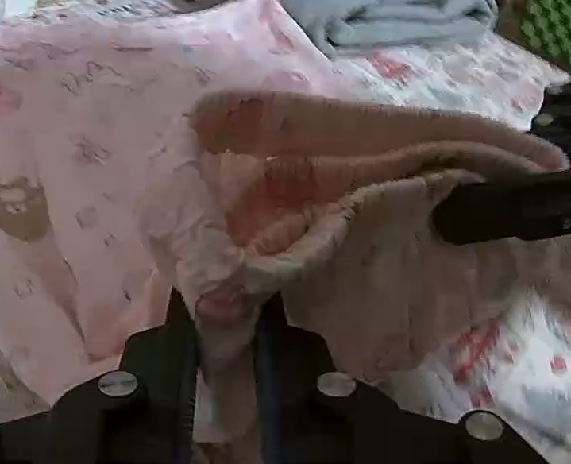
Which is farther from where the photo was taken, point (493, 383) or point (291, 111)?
point (493, 383)

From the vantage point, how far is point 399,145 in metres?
0.126

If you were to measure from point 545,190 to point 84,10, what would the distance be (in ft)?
1.289

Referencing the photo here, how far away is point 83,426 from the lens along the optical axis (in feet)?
0.218

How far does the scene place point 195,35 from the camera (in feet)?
1.101

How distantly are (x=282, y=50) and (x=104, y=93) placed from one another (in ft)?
0.437

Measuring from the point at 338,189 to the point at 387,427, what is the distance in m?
0.066

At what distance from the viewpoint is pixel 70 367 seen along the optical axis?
15.4 centimetres

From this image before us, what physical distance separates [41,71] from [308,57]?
0.571 feet

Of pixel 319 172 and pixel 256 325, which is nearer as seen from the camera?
pixel 256 325

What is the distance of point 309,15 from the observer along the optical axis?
327mm

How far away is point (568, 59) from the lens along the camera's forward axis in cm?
48.3

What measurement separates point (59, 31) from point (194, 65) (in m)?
0.112

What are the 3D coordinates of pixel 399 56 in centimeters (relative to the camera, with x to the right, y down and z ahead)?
(9.8, -14.2, 38.0)

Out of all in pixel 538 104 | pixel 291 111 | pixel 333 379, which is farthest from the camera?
pixel 538 104

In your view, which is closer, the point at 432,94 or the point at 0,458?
the point at 0,458

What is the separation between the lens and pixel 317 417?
77mm

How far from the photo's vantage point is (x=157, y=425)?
0.072m

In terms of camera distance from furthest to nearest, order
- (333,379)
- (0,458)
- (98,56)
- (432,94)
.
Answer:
(432,94)
(98,56)
(333,379)
(0,458)

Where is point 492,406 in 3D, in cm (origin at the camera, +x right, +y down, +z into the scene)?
(8.8, 7.4, 18.2)

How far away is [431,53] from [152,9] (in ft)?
0.825

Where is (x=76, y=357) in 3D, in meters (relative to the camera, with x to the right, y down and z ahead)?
(-0.072, 0.046, 0.157)

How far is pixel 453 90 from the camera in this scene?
355 millimetres
